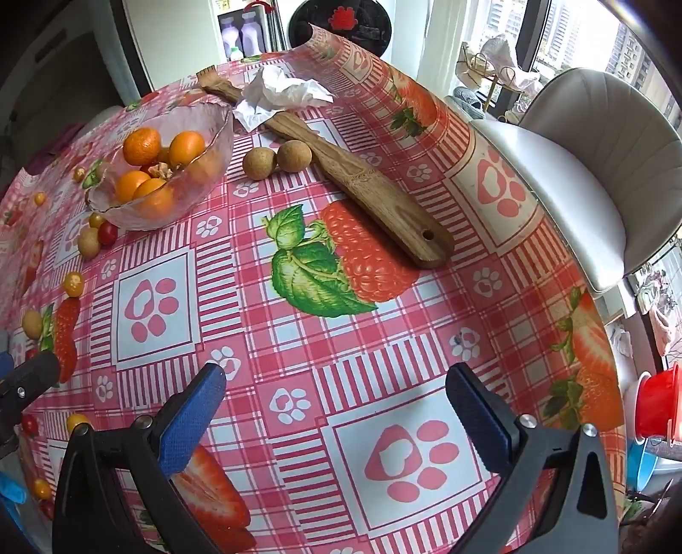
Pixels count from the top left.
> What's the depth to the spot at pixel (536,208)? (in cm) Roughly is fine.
The camera sees the spot at pixel (536,208) at a depth of 11 cm.
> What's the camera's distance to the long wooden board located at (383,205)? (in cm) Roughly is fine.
The camera sees the long wooden board located at (383,205) at a depth of 15 cm.
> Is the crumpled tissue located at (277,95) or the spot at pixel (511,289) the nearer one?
Looking at the crumpled tissue located at (277,95) and the spot at pixel (511,289), the camera sits closer to the spot at pixel (511,289).
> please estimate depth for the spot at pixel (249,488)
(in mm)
From the lens, the spot at pixel (249,488) is about 98 mm away.
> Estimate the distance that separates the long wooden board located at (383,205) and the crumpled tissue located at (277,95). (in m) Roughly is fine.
The direct distance between the long wooden board located at (383,205) and the crumpled tissue located at (277,95) works out to 0.16 m.
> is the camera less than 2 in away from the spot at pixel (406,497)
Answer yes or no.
no
